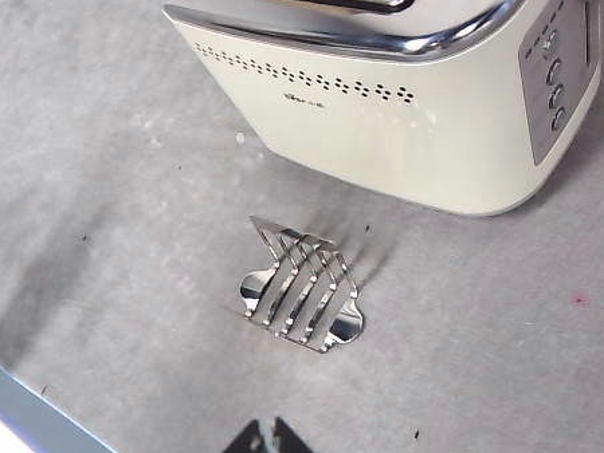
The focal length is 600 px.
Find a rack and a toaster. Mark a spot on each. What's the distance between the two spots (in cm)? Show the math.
Rack: at (304, 283), depth ≈ 47.7 cm
Toaster: at (404, 107), depth ≈ 32.8 cm
Offset across the image ≈ 9.8 cm
Depth offset = 47.7 - 32.8 = 14.9 cm
Total distance = √(offset across the image² + depth offset²) = √(9.8² + 14.9²) = 17.8 cm
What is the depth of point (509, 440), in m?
0.374
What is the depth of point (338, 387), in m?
0.436
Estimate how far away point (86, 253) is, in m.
0.602
